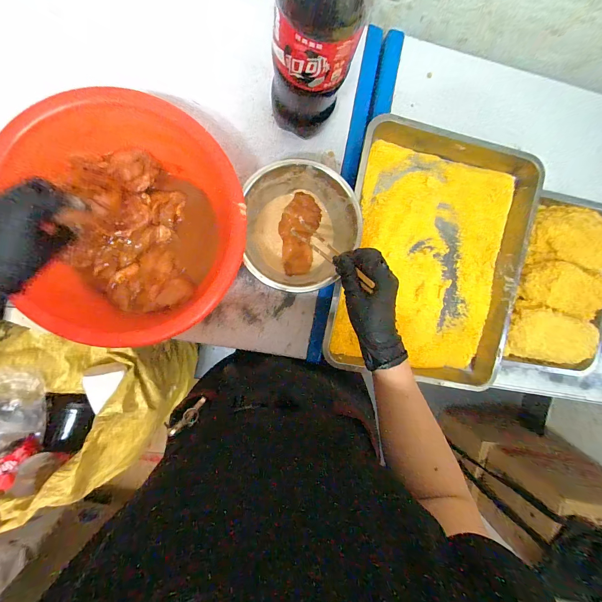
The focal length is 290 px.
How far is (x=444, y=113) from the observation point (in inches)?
22.18

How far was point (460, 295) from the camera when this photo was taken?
0.58 meters

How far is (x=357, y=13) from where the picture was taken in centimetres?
29.1

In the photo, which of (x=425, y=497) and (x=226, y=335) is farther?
(x=226, y=335)

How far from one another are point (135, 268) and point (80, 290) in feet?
0.27

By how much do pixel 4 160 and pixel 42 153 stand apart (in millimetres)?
42

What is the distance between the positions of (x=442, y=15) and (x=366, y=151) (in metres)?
0.33

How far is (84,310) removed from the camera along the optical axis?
0.43m

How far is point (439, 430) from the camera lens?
367 millimetres

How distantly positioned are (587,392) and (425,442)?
62.3cm

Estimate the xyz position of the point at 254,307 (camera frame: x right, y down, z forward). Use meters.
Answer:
(-0.088, 0.012, 0.535)

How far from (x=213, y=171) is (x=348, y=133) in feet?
0.90

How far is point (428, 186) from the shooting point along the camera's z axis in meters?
0.54

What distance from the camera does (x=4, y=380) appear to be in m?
0.67

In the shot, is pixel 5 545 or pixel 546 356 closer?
pixel 546 356

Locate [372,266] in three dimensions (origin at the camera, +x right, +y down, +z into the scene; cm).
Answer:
(8.7, -4.2, 34.9)

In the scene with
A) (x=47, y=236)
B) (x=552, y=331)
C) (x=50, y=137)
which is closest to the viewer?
(x=47, y=236)

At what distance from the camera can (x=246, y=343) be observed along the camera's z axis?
0.54 m

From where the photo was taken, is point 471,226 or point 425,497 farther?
point 471,226

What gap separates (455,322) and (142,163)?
65.1 cm

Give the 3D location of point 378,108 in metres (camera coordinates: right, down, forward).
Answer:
(0.146, -0.363, 0.542)

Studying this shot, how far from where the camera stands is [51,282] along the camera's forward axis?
0.42m

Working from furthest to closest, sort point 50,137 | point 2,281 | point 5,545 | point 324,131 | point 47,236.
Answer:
1. point 5,545
2. point 324,131
3. point 50,137
4. point 47,236
5. point 2,281
